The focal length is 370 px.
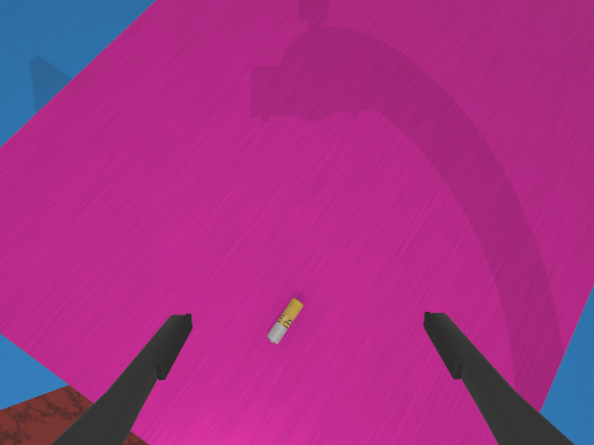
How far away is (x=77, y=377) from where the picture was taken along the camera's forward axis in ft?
1.214

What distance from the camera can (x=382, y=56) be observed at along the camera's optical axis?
50.6cm

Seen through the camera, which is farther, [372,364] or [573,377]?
[573,377]

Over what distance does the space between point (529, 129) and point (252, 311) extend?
440mm

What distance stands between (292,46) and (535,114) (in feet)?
1.134

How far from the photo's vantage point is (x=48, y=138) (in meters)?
0.427

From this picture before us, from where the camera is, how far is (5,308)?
1.241 feet

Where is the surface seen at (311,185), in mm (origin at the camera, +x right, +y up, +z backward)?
(18, 44, -448)

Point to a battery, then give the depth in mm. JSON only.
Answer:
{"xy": [284, 321], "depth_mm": 391}

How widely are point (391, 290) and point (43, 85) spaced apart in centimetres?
159.5

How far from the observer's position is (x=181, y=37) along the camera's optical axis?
1.571 ft

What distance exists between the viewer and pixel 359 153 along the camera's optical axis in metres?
0.466

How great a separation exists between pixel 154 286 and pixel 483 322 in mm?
374

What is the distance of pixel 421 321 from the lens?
0.422 metres

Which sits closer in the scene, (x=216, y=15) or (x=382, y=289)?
(x=382, y=289)

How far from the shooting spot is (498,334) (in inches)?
16.84

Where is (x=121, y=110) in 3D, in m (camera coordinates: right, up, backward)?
(-0.212, 0.135, -0.445)

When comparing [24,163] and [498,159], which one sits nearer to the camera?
[24,163]
